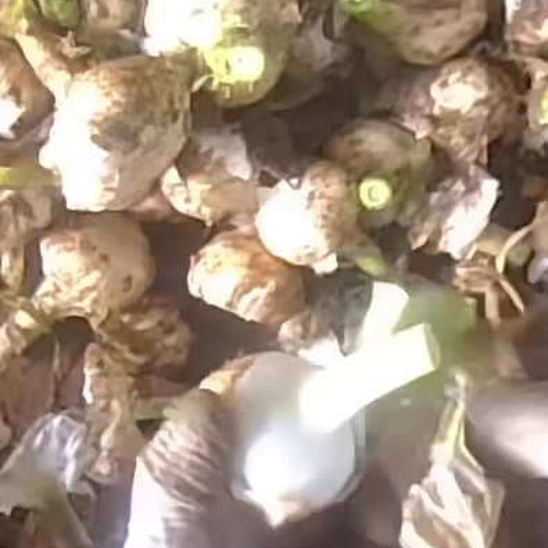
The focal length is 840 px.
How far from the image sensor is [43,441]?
1.469ft

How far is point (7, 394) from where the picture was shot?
0.458 m

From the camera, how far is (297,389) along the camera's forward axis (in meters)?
0.285

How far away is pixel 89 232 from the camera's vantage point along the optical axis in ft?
1.340

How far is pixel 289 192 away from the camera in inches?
15.55

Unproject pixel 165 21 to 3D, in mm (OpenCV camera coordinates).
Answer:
(-46, -106, 353)

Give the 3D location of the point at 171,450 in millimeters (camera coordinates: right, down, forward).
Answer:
(-33, 57, 270)

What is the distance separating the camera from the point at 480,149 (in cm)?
40.6

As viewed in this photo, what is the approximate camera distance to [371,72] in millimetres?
425

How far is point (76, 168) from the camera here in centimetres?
32.2

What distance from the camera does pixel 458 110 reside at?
15.55 inches
